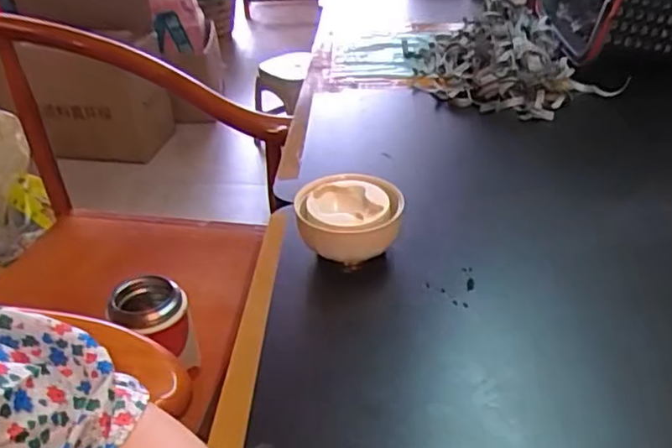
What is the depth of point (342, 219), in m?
0.519
